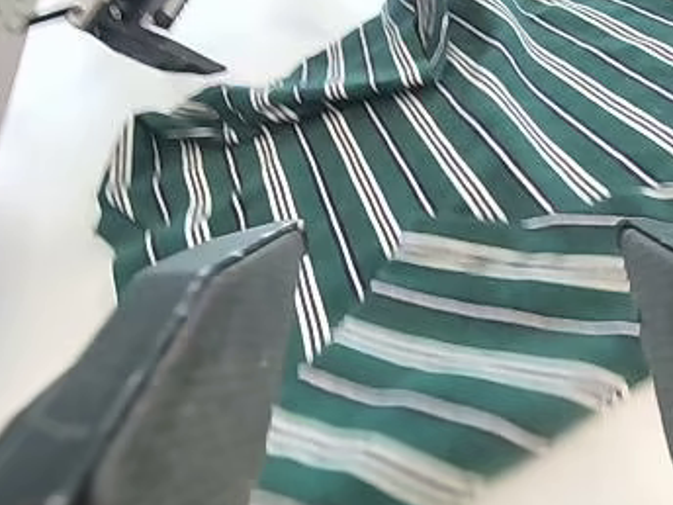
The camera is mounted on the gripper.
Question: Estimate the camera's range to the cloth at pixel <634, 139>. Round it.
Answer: ~9 in

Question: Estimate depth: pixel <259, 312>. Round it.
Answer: ~3 in

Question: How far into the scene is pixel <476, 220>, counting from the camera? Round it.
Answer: ~9 in

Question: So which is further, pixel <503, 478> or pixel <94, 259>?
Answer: pixel <94, 259>

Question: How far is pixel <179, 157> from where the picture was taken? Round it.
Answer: ~15 in

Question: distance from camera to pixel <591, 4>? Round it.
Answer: ~12 in

